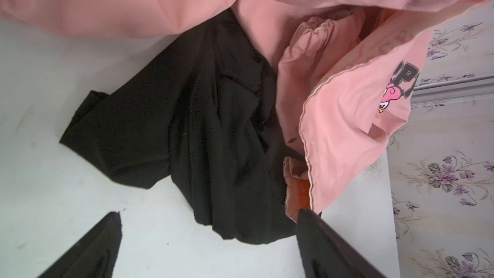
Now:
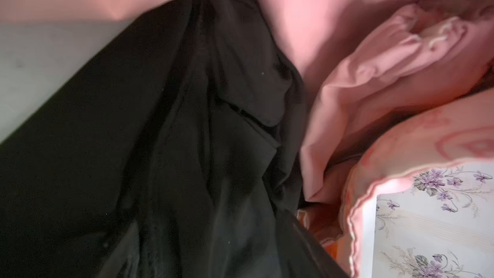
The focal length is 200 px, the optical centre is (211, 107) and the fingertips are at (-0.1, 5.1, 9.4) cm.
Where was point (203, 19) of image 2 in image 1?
[211, 35]
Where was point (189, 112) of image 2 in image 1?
[207, 80]
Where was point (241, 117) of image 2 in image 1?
[235, 83]
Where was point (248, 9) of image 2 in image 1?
[235, 29]
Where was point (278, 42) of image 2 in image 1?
[253, 44]
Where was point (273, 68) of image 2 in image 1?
[251, 57]
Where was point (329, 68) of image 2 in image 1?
[281, 55]
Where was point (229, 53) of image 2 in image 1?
[225, 51]
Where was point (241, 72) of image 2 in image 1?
[233, 60]
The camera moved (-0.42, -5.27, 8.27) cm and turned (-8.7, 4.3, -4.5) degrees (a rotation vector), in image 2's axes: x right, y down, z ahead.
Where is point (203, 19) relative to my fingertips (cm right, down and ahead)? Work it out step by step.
In image 1: (211, 35)
Lens distortion: small, but non-square pixels can throw off triangulation
Depth by eye ≈ 9.6 cm
Right of the camera ≈ -0.4 cm
Down from the camera ≈ -4.0 cm
Offset = (right, down, depth) - fingertips = (-0.4, -4.0, 9.6) - (-0.1, 5.1, 9.4) = (-0.3, -9.1, 0.2) cm
Between the fingers? no
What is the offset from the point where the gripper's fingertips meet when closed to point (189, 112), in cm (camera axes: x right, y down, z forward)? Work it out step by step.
In image 1: (207, 80)
Lens distortion: small
Corrected for the turn = (207, 80) rotated by (8.7, -4.3, 4.5) degrees = (195, 47)
Parallax in y = 47 - 112 = -65 px
Pixels from centre = 47 - 107 = -60 px
Depth = (focal length * move down - pixels from centre * move ahead) / parallax = (200 * (-5.27) - (-60) * 8.27) / (-65) = (-1054 - (-496.2)) / (-65) = -557.8 / (-65) = 8.6 cm
Right of the camera = (x - centre x) * depth / focal length = (189 - 211) * 8.6 / 200 = -0.9 cm
Down from the camera = (y - centre y) * depth / focal length = (112 - 107) * 8.6 / 200 = 0.2 cm
Offset = (right, down, depth) - fingertips = (-0.9, 0.2, 8.6) - (-0.1, 5.1, 9.4) = (-0.8, -4.9, -0.8) cm
Between the fingers? no
